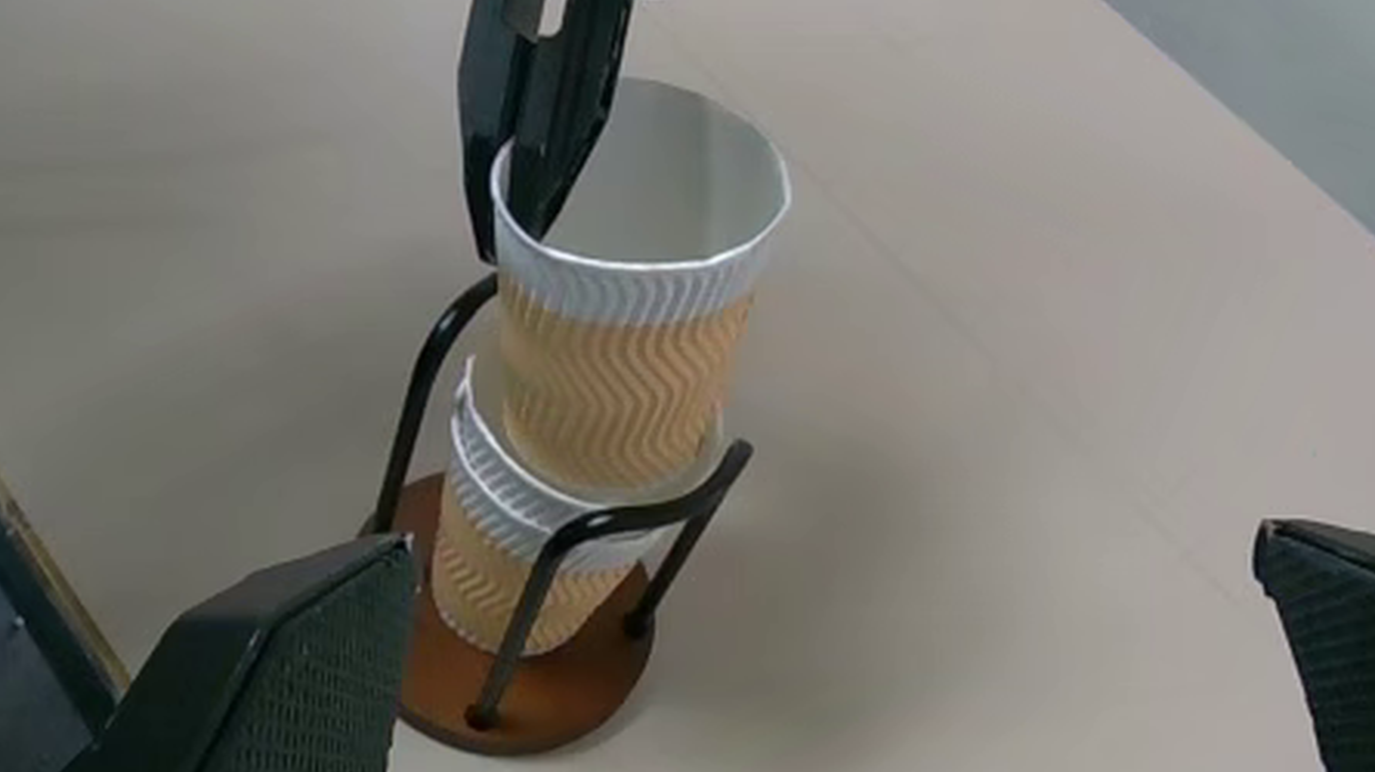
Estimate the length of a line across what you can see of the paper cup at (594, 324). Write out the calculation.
Actual span ~ 10.3 cm
Opposite edges: (543, 477), (675, 88)
Span in pixels = sqrt((675 - 543)**2 + (477 - 88)**2) = 411 px
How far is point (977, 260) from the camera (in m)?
0.607
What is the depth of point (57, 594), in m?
0.360
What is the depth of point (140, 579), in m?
0.367
